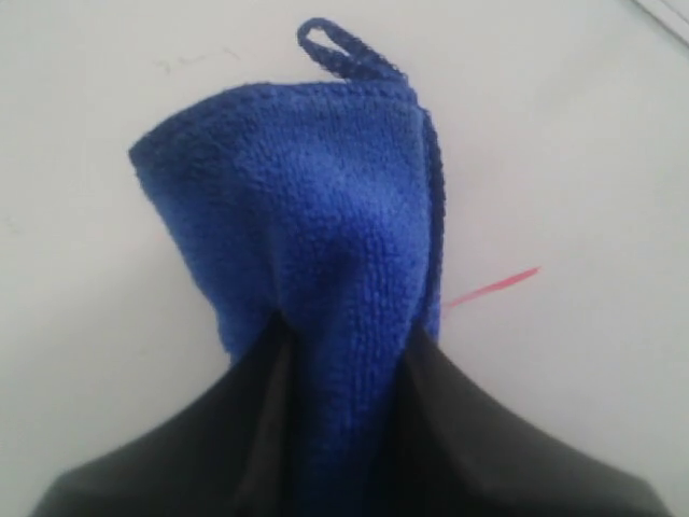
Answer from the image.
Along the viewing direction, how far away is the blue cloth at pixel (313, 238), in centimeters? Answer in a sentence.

Relative to the camera, the blue cloth at pixel (313, 238) sits at a depth of 10.0 centimeters.

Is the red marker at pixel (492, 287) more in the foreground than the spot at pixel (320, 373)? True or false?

False.

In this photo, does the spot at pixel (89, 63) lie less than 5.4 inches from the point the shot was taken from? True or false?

False.

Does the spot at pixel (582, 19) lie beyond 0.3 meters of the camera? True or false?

False.

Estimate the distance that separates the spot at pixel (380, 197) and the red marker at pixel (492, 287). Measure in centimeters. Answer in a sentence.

The Euclidean distance from the spot at pixel (380, 197) to the red marker at pixel (492, 287) measures 6.7 centimeters.

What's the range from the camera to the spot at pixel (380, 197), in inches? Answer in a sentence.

The z-distance from the camera to the spot at pixel (380, 197) is 4.1 inches.

